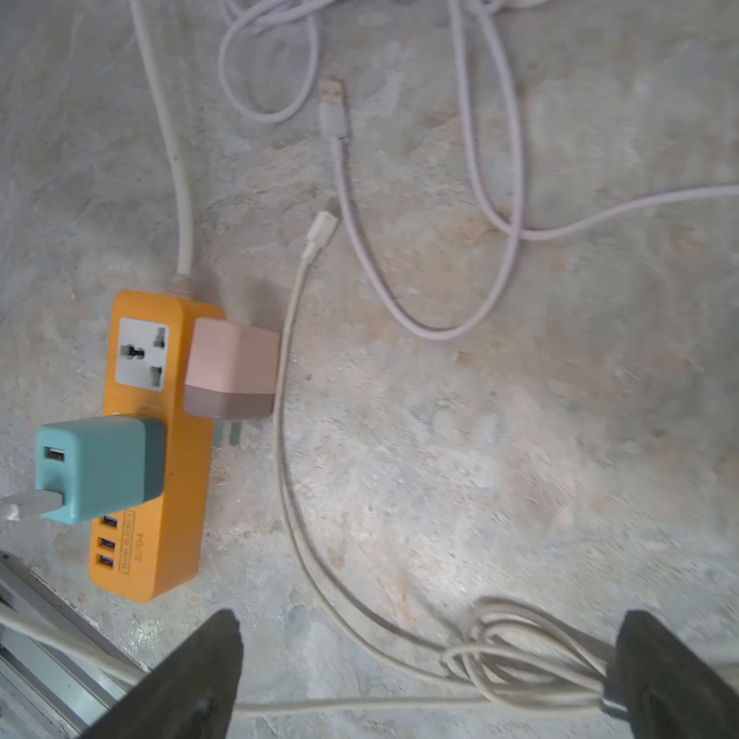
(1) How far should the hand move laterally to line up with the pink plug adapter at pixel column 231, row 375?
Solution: left by 10.3 cm
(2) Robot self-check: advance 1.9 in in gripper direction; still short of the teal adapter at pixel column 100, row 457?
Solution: yes
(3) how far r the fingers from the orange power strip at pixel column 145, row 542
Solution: 21.0 cm
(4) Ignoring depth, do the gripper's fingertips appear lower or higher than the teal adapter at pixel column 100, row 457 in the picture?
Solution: lower
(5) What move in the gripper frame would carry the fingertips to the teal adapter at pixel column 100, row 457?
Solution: left by 15.5 cm, then down by 2.4 cm, then forward by 9.6 cm
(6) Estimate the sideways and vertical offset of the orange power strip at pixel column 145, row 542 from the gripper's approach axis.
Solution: left by 15.9 cm, then down by 8.5 cm
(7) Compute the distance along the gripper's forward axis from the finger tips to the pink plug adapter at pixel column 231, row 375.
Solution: 13.1 cm
